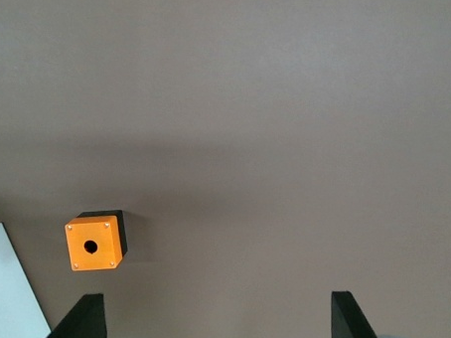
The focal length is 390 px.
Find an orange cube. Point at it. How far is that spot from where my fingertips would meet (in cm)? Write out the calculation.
Where the fingertips would meet: pixel (218, 297), depth ≈ 16.4 cm
Orange cube: pixel (97, 241), depth ≈ 60.0 cm
Forward = object depth - fingertip depth = 60.0 - 16.4 = 43.6 cm
Right of the fingertips ≈ -21.8 cm
Down from the fingertips ≈ 7.1 cm
Distance = sqrt(forward^2 + right^2 + down^2) = sqrt(43.6^2 + (-21.8)^2 + 7.1^2) = 49.3 cm
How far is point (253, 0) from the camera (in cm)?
58.9
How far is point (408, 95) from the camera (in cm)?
61.3
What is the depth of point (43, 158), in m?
0.64
